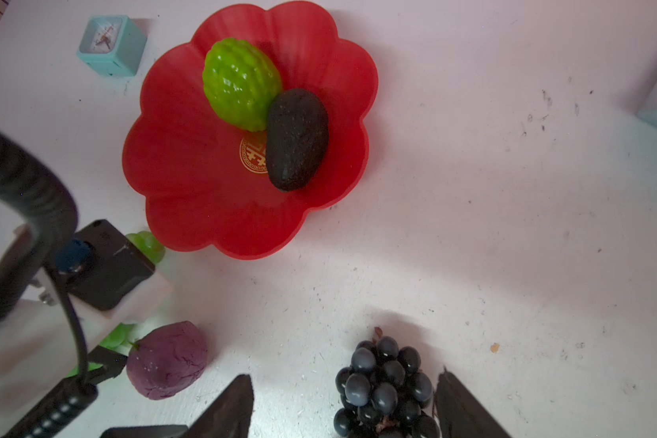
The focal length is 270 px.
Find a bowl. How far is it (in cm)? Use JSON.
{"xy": [186, 164], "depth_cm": 30.1}
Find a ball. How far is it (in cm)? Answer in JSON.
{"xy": [240, 84], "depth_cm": 25.1}
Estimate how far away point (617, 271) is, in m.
0.224
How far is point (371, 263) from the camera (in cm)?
25.5
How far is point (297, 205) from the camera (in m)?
0.252
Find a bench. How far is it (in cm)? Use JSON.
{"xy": [513, 247], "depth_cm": 24.0}
